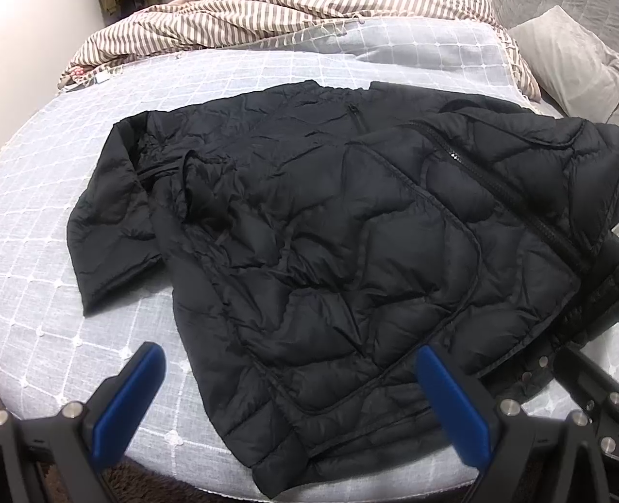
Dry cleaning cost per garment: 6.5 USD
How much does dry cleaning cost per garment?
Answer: 6.5 USD
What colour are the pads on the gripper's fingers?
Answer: The pads on the gripper's fingers are blue.
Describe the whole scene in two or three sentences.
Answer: A black quilted jacket lies spread out on a bed with a pale, grid-patterned cover. Striped bedding is bunched up at the far side, with a light pillow near the upper right corner. Two gripper fingers with blue pads reach in from the bottom of the view.
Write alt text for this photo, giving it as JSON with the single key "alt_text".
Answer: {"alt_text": "A black quilted jacket laid on a bed with a pale checked cover, seen from above a gripper with two fingers."}
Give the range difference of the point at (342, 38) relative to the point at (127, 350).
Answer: around 422 mm
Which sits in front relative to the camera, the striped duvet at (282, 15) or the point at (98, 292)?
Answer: the point at (98, 292)
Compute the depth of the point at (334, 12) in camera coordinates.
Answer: around 614 mm
